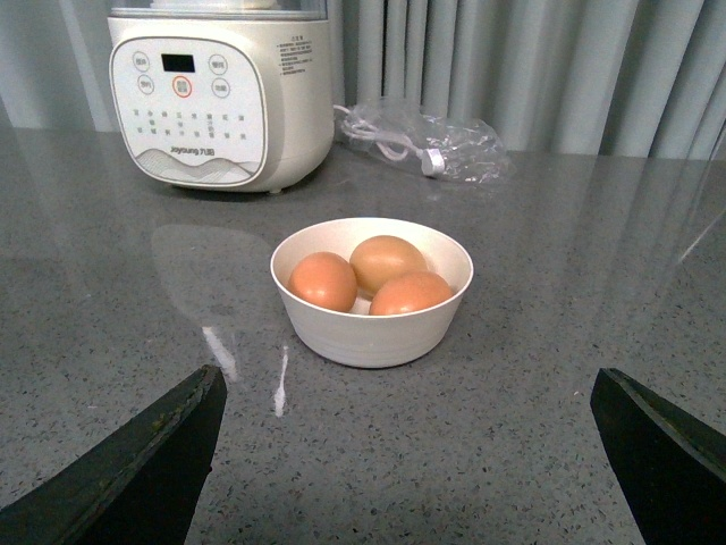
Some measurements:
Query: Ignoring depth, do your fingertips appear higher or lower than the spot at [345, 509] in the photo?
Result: The fingertips are higher in the photo.
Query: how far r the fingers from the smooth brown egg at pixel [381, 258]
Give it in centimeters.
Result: 18.6 cm.
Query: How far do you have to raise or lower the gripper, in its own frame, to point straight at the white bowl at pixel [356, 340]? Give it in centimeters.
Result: For the arm to point straight at the white bowl at pixel [356, 340], its up/down shift in the gripper's own frame is 7.3 cm down.
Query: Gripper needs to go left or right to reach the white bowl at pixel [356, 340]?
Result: Left, judging by the image.
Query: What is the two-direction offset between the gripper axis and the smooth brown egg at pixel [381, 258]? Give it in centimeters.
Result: The gripper should go 0.3 cm to the right and 6.1 cm down.
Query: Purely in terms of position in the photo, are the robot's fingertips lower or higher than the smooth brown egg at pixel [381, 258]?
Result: The robot's fingertips are lower in the photo.
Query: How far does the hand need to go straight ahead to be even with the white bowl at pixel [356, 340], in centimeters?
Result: The white bowl at pixel [356, 340]: 10.8 cm.
